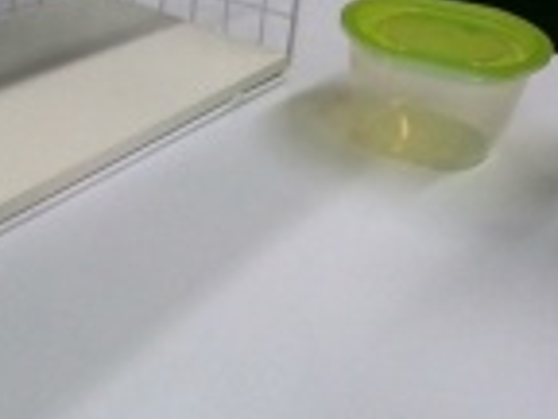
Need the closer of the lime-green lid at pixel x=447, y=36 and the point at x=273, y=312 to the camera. The point at x=273, y=312.
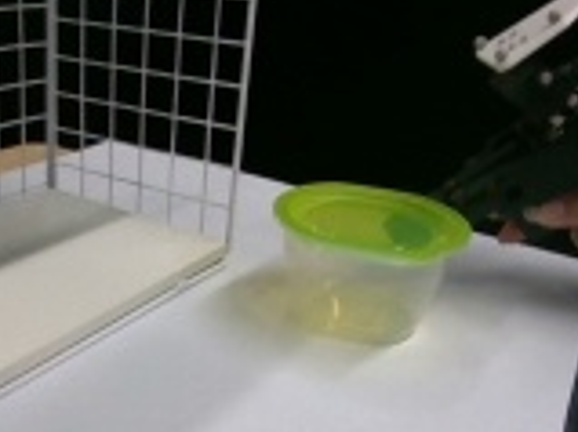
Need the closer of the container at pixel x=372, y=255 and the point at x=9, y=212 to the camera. The container at pixel x=372, y=255.
